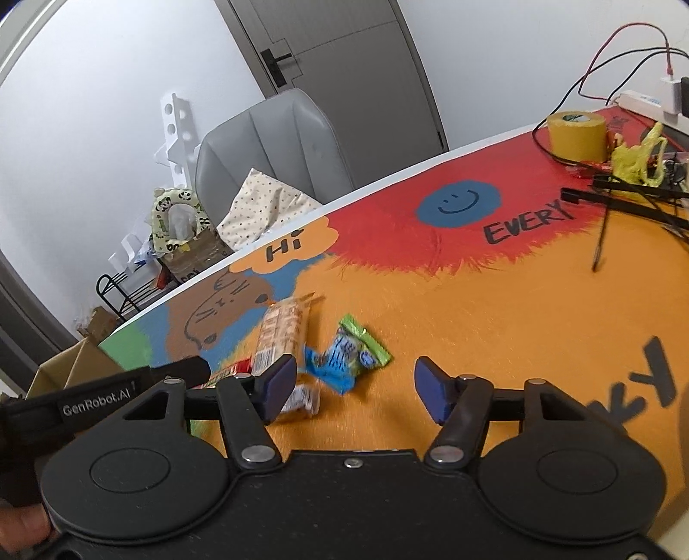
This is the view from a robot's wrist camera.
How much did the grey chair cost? I can't tell what the chair cost just from looking at it.
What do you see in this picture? I see a black gripper held over a colourful painted table with a few small packets on it, a roll of yellow tape and some cables at the far right, and a grey chair and a grey door behind.
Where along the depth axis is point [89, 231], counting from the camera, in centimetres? Approx. 159.2 centimeters
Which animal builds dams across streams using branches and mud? The beaver
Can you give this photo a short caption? A black gripper reaches toward small snack packets on a brightly painted tabletop.
